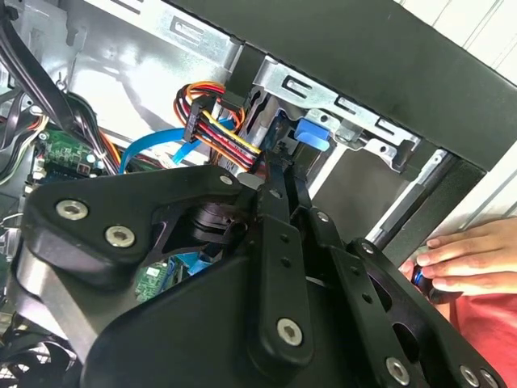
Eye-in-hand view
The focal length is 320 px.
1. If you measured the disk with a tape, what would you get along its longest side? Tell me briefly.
At full length, the disk measures close to 0.7in.
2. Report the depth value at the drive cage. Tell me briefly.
The distance from the camera to the drive cage is 5.5in.
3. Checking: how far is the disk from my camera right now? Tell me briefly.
The camera is separated from the disk by 5.9in.
